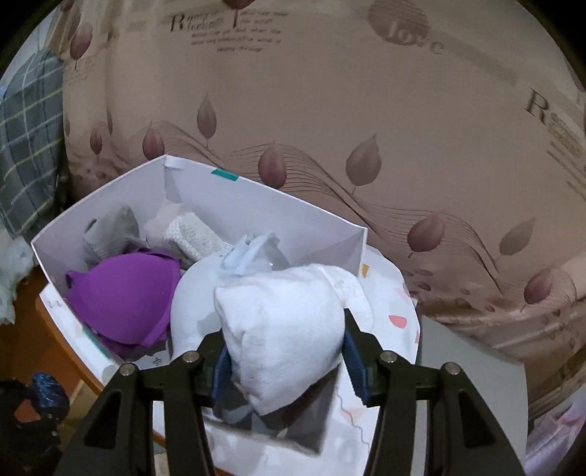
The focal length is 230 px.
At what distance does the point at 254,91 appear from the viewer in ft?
0.948

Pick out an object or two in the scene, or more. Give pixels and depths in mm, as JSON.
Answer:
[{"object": "shoe box", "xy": [256, 194], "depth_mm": 262}, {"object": "white underwear", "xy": [281, 330], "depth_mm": 87}]

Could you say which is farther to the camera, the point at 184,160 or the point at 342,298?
the point at 184,160

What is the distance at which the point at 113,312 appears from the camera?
0.140 meters

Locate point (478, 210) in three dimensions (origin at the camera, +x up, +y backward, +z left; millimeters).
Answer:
(64, -248, -287)

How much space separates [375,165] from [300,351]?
30.3cm

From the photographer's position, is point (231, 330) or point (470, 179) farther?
point (470, 179)

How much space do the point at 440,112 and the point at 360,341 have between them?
298mm

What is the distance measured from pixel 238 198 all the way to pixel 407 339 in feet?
1.026

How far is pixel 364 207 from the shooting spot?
1.198 ft

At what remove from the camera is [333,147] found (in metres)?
0.314

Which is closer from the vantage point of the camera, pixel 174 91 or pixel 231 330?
pixel 231 330

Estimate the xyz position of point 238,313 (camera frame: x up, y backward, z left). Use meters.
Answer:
(-0.025, -0.088, 0.021)

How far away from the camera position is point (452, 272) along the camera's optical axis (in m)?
0.343

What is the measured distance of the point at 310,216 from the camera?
0.256 m

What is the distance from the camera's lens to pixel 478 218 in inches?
10.00

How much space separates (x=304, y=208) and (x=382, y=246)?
0.218m

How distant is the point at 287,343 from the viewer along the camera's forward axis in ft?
0.281
